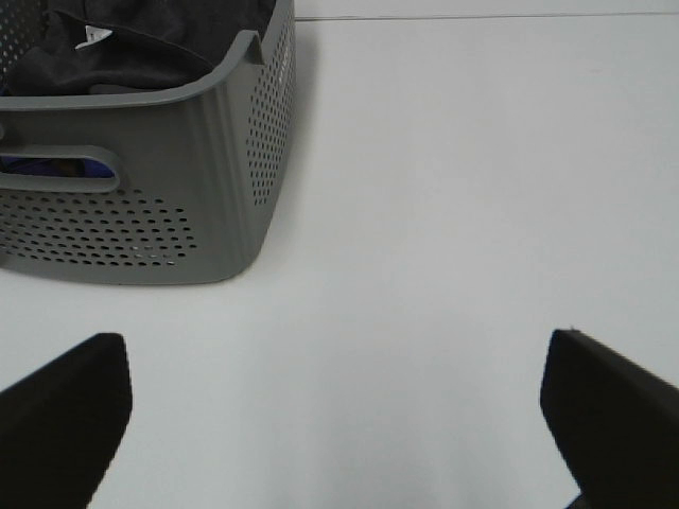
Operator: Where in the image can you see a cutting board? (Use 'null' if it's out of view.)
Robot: null
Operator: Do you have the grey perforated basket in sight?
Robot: Yes.
